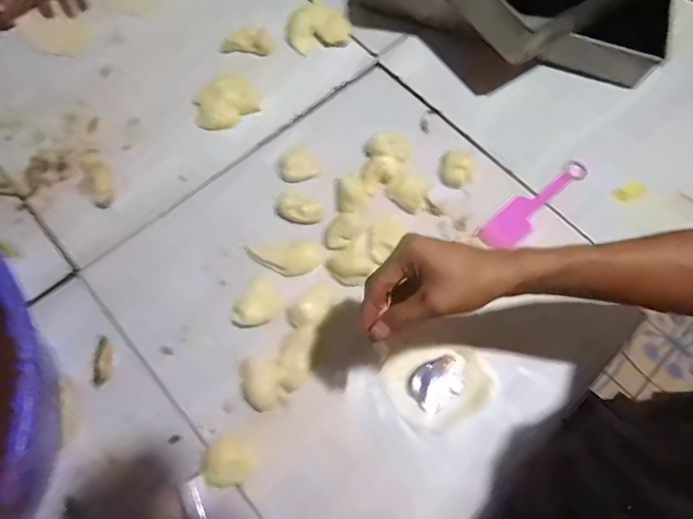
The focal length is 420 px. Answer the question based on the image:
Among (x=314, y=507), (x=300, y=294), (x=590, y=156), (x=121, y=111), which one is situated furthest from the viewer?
(x=590, y=156)

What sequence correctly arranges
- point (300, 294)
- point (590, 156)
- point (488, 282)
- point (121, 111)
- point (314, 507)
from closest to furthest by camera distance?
point (488, 282)
point (314, 507)
point (300, 294)
point (121, 111)
point (590, 156)

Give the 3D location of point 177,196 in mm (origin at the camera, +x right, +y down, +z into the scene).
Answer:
(-218, -81, 541)

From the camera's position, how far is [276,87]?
592 mm

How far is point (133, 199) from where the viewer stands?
20.79 inches

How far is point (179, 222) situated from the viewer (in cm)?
52.5

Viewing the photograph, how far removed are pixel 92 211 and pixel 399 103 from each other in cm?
42.7

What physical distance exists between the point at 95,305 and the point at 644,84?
795 mm

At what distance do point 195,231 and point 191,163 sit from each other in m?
0.10

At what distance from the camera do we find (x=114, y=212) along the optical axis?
519 mm

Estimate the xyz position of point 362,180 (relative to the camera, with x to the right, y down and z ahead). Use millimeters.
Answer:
(20, -103, 546)

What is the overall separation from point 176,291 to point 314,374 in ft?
0.61

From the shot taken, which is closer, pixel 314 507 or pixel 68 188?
pixel 314 507

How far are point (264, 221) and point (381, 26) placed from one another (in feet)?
1.27

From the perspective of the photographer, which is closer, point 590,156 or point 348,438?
point 348,438

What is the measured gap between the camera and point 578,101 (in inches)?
25.36

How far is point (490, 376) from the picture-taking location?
0.47 m

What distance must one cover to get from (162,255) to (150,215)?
0.06 metres

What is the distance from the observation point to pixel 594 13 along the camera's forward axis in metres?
0.55

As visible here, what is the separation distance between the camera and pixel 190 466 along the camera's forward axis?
419 mm

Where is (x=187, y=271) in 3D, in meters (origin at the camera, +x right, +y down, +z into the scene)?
(-0.188, 0.015, 0.496)

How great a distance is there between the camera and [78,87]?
593 mm

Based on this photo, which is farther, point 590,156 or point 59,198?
point 590,156
